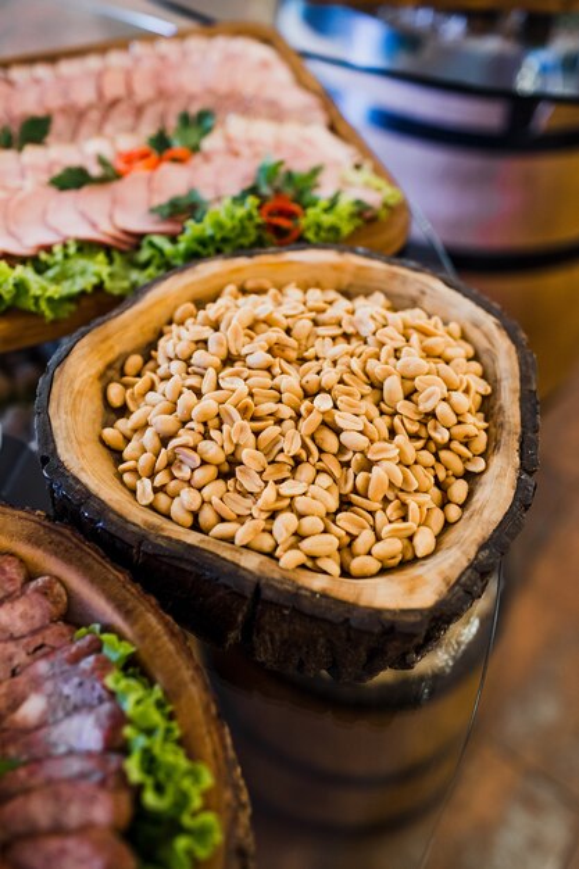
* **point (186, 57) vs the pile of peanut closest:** pile of peanut
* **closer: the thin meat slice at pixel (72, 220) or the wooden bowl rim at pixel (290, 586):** wooden bowl rim
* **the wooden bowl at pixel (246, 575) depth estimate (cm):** 50.0
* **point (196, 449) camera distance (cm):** 54.8
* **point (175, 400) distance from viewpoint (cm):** 56.4
